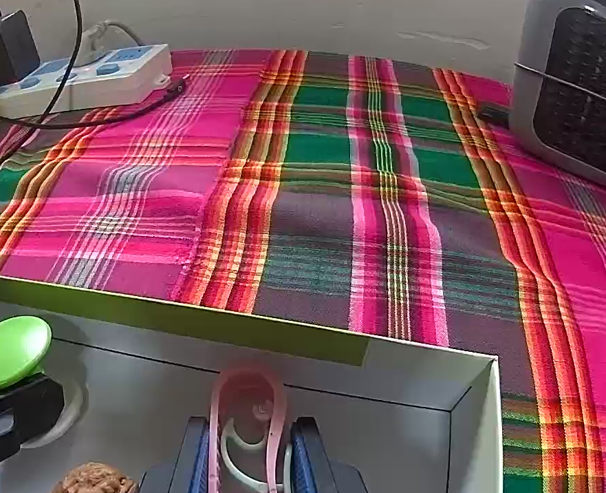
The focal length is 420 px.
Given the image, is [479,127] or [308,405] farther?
[479,127]

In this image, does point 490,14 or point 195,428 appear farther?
point 490,14

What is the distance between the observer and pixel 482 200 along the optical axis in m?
0.218

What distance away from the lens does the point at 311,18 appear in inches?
16.50

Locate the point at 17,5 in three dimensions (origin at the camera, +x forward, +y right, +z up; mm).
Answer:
(390, -341, 335)

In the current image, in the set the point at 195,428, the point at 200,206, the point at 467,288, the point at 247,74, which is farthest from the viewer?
the point at 247,74

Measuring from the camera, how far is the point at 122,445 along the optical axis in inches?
4.55

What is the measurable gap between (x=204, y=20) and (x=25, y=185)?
0.308 metres

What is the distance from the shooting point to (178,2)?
411 mm

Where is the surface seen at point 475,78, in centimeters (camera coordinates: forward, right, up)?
(35.5, 16.4, 16.2)

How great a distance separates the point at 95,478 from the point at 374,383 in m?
0.085

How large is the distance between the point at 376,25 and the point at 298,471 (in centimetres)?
44.8

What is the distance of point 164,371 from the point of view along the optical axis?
135 millimetres

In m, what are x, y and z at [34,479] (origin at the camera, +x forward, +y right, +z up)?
(0.103, -0.088, -0.074)

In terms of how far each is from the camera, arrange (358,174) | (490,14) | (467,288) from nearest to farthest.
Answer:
(467,288) < (358,174) < (490,14)

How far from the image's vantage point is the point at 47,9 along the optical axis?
1.314 feet

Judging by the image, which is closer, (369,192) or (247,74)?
(369,192)

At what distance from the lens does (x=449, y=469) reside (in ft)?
0.375

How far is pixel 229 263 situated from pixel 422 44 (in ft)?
1.248

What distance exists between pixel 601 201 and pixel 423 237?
0.161 m

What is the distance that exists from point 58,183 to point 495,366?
23.4 cm

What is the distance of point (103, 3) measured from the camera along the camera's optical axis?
405 millimetres

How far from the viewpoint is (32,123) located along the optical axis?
0.931ft
